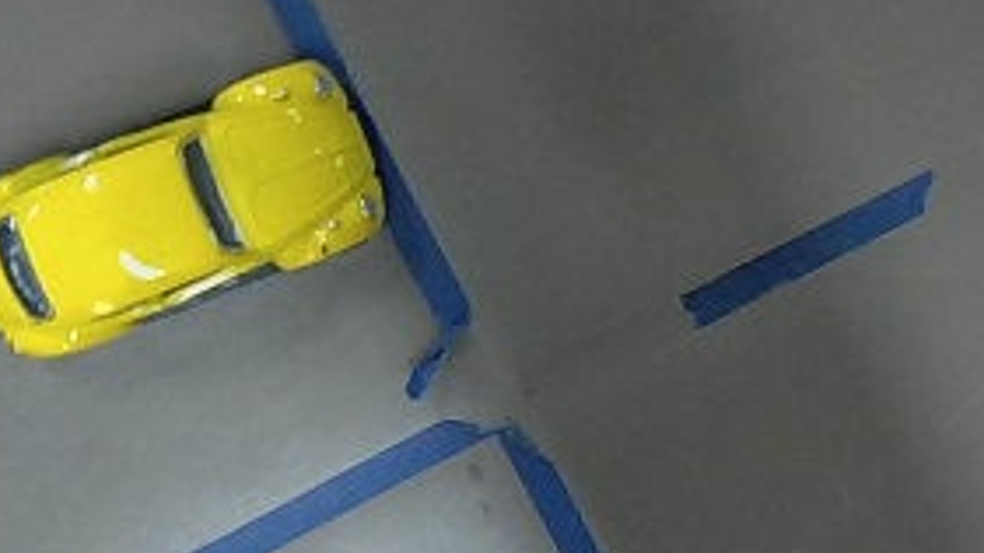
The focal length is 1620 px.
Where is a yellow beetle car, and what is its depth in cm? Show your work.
Pixel: (113, 236)
Edge pixels: (136, 133), (200, 296)
Size in the image = sqrt((200 - 136)^2 + (296 - 133)^2) = 175 px
Physical size ≈ 4.2 cm
Distance from the camera = focal length * physical size / size in the image = 1620 * 4.2 / 175 = 38.9 cm
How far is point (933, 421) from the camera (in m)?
0.450
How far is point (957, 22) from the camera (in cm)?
43.0
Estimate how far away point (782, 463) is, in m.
0.450
